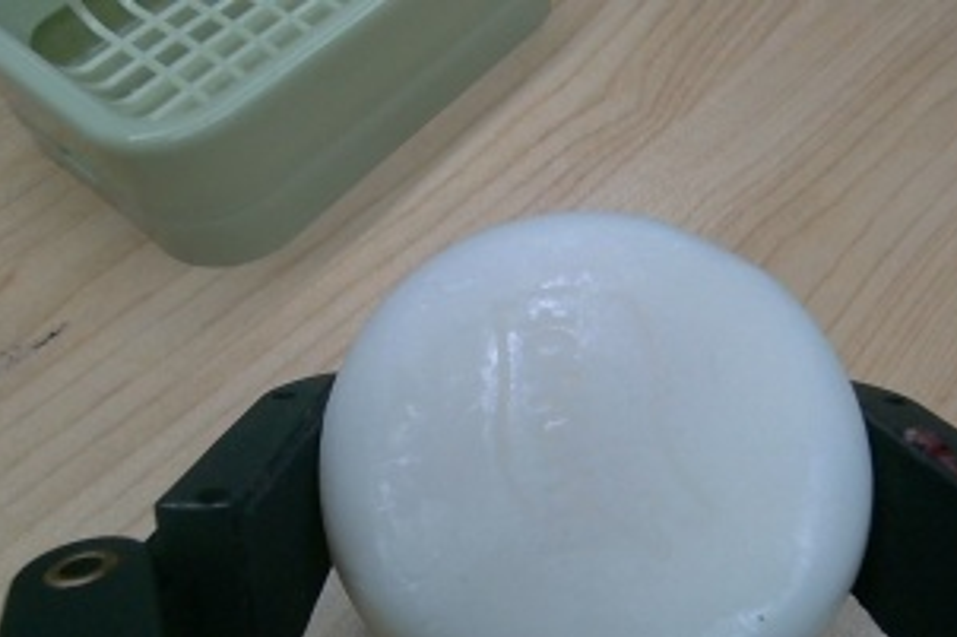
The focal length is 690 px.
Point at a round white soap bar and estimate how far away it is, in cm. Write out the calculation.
Pixel: (597, 464)
Edges: (370, 628), (819, 329)
Size in pixels = √((819 − 370)² + (628 − 329)²) = 539 px
Physical size ≈ 6.0 cm
Distance from the camera = focal length × physical size / size in pixels = 690 × 6.0 / 539 = 7.7 cm
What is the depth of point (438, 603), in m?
0.068
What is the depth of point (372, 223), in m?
0.151
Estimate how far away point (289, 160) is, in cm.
13.9
